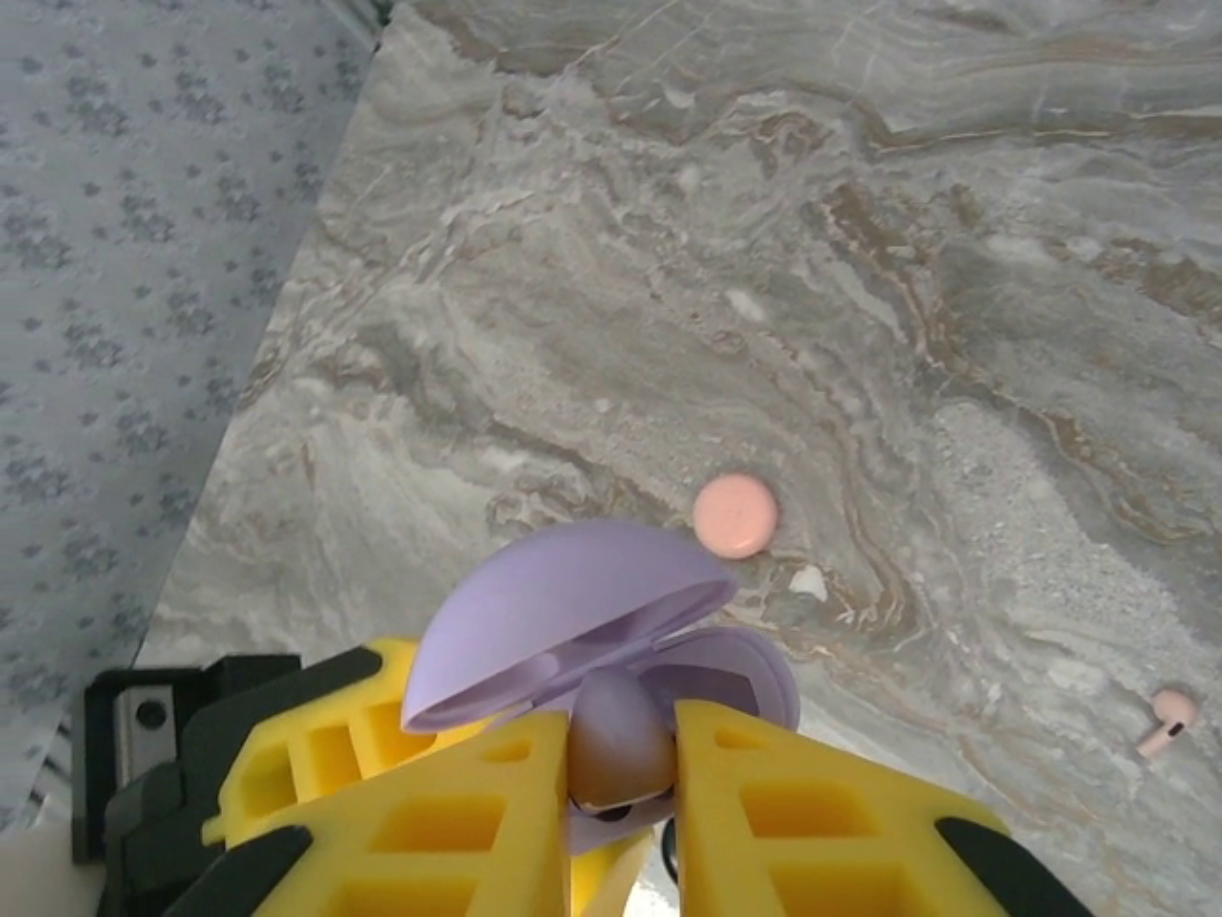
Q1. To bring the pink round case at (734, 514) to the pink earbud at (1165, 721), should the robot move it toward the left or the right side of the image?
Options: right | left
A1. right

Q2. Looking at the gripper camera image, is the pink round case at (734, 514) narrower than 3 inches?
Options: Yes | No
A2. Yes

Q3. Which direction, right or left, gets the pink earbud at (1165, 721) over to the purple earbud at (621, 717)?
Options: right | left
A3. left

